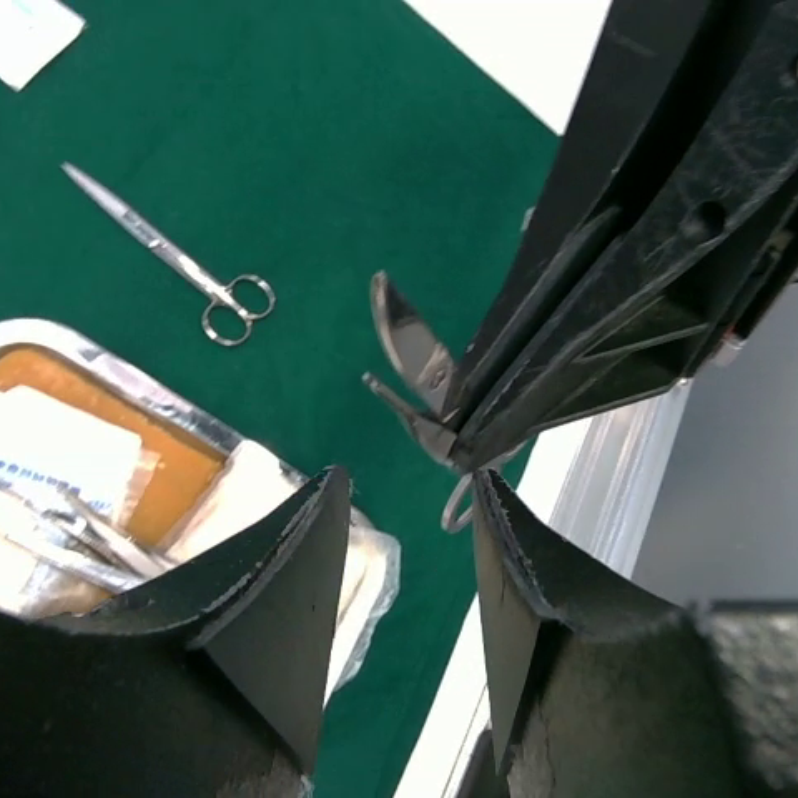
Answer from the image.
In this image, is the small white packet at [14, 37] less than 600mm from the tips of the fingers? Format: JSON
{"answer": true}

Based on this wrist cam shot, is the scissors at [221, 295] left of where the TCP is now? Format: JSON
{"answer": true}

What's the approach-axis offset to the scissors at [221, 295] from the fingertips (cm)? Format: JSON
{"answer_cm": 21.9}

